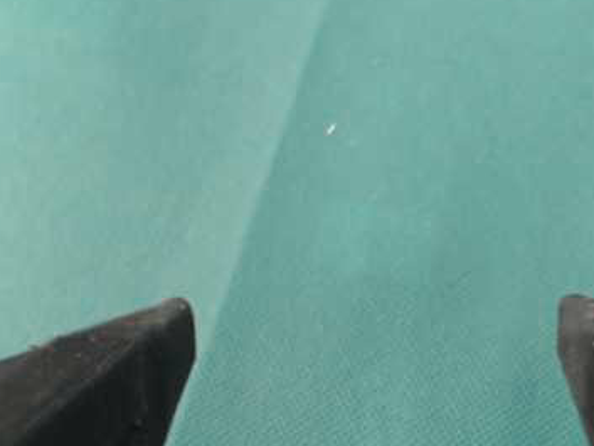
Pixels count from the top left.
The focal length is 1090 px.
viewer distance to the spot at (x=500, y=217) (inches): 10
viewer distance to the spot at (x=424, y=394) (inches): 10
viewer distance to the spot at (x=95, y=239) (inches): 10
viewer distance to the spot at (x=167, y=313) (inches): 6
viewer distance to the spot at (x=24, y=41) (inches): 11
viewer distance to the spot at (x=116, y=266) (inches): 10
